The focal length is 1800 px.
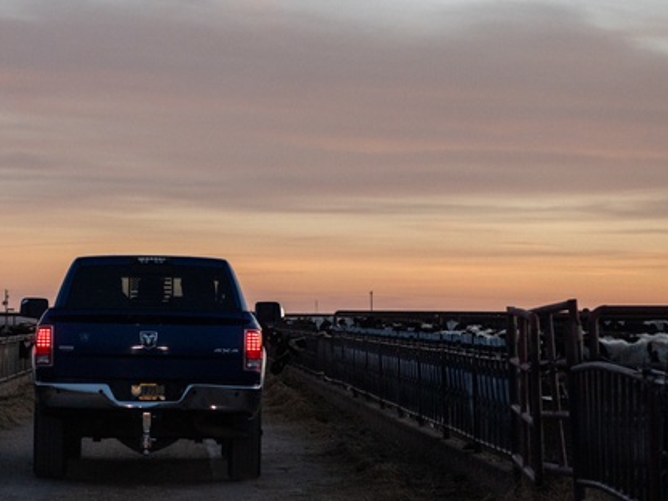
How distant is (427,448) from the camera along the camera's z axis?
73.7ft

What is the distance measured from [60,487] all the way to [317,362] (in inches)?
1158

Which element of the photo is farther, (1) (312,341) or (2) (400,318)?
(2) (400,318)

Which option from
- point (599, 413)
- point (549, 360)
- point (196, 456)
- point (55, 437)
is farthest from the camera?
point (196, 456)

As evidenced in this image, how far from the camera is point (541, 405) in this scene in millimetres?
16902

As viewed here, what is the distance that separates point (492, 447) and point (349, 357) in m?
17.9

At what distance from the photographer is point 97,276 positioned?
21.2 m

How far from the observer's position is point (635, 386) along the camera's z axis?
42.5ft

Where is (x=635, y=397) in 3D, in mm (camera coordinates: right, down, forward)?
(2095, 1027, 12909)

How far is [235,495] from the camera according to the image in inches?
720

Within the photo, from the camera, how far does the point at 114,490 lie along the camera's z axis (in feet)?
61.2

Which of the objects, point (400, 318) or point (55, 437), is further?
point (400, 318)

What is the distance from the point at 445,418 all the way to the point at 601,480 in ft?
28.7

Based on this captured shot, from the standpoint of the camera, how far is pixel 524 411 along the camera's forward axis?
17.2m

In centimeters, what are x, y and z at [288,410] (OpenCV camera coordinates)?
(-90, 313, 3543)

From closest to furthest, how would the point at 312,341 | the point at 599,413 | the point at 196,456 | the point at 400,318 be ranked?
the point at 599,413, the point at 196,456, the point at 312,341, the point at 400,318

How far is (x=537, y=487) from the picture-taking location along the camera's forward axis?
16.3 metres

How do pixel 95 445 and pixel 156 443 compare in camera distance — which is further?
pixel 95 445

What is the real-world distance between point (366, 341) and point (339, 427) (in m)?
3.66

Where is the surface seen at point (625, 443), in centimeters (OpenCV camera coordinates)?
(206, 138, 1312)

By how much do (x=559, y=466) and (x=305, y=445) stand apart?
10207 mm

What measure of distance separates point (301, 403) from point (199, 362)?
57.5 ft

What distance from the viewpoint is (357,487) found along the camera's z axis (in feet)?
62.8
